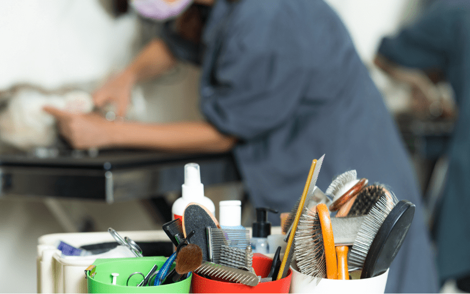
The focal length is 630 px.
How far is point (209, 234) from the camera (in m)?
0.737
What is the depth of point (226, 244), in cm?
73.2
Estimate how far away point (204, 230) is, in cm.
75.0
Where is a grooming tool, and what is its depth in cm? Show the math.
Location: (298, 213)
Edge pixels: (278, 279), (321, 157)
Apparent size = √((321 − 278)² + (279 − 157)²) = 129 px
Real size ≈ 15.4 cm
Depth = focal length × real size ÷ apparent size = 630 × 15.4 ÷ 129 = 75.2 cm
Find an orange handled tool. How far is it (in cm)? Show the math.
Location: (328, 241)
Edge pixels: (322, 203), (333, 279)
Apparent size = √((333 − 322)² + (279 − 203)²) = 77 px
Real size ≈ 8.8 cm
Depth = focal length × real size ÷ apparent size = 630 × 8.8 ÷ 77 = 72.0 cm
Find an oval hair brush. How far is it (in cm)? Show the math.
Location: (381, 236)
Edge pixels: (361, 277), (402, 200)
Apparent size = √((402 − 361)² + (277 − 200)²) = 87 px
Real size ≈ 10.2 cm
Depth = focal length × real size ÷ apparent size = 630 × 10.2 ÷ 87 = 73.9 cm
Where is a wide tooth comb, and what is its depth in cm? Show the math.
Location: (228, 273)
Edge pixels: (199, 267), (258, 280)
Apparent size = √((258 − 199)² + (280 − 267)²) = 60 px
Real size ≈ 6.7 cm
Depth = focal length × real size ÷ apparent size = 630 × 6.7 ÷ 60 = 70.3 cm
